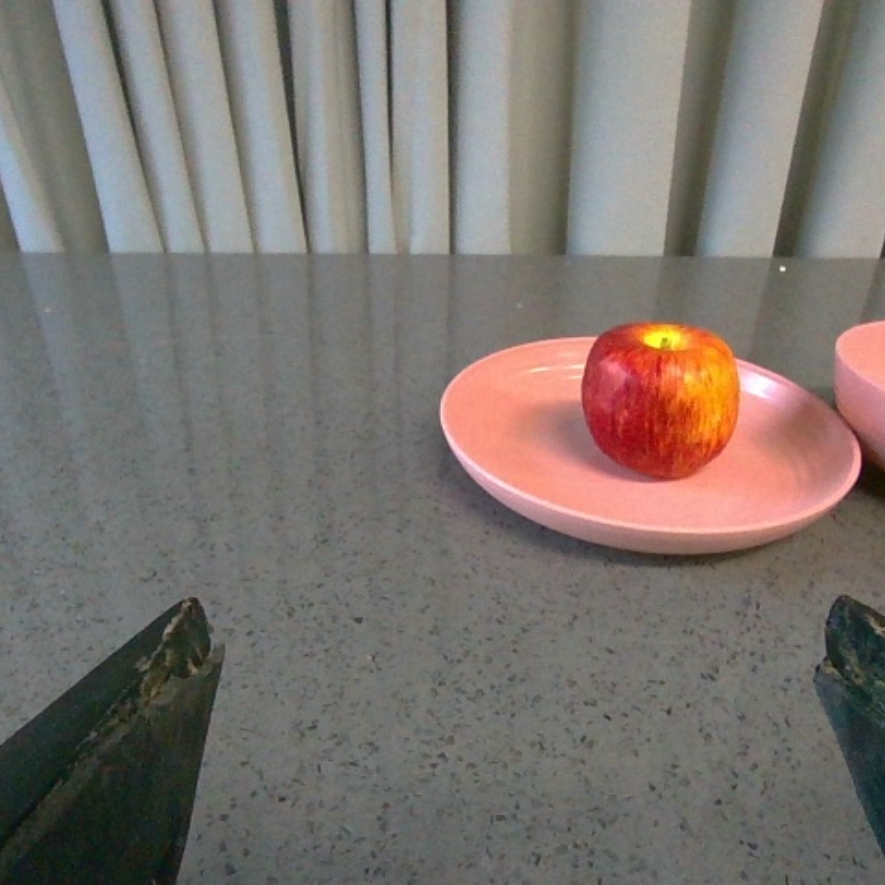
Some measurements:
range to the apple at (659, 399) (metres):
0.311
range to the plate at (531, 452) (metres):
0.366
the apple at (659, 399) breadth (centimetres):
6.8
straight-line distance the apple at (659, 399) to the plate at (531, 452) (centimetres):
7.6
